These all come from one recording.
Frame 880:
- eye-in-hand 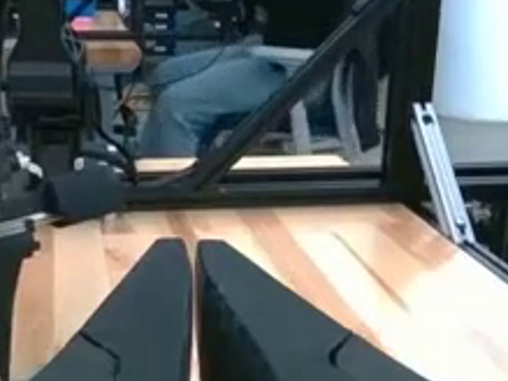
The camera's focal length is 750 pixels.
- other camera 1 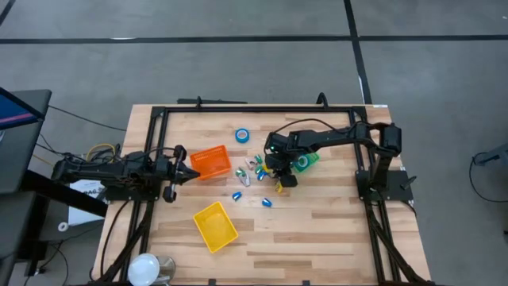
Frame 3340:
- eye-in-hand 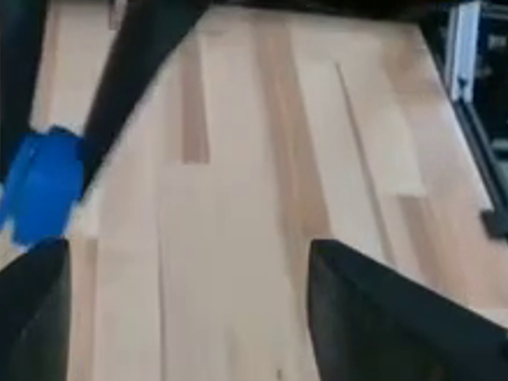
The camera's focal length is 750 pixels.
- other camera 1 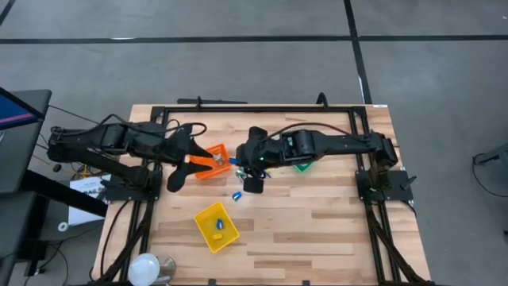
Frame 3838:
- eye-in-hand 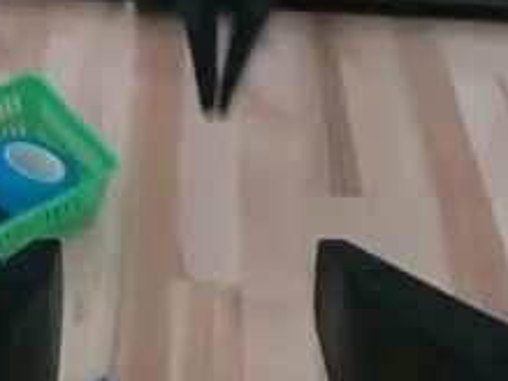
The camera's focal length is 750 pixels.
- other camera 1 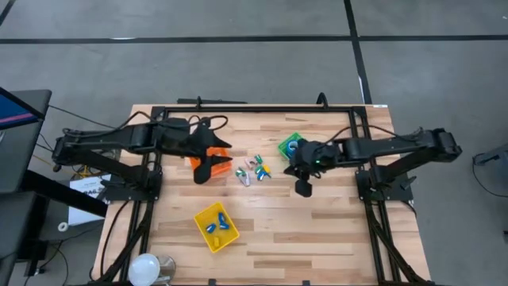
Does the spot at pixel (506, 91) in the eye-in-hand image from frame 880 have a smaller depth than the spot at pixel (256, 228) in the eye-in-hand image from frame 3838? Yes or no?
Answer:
No
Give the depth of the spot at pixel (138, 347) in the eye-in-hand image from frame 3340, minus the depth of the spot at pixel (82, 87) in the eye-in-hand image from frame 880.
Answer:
-8.6 in
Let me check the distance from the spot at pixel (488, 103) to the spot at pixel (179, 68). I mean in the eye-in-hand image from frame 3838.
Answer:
9.8 in
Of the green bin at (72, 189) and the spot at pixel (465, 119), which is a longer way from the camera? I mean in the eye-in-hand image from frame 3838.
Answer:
The spot at pixel (465, 119)
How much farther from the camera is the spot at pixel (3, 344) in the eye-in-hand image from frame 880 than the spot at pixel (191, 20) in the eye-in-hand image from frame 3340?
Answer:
8.4 in
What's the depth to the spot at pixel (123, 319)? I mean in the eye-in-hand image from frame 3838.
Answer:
18.3 in
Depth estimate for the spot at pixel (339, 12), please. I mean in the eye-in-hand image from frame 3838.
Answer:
27.3 in
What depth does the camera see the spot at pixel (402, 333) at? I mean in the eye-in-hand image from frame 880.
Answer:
22.0 in
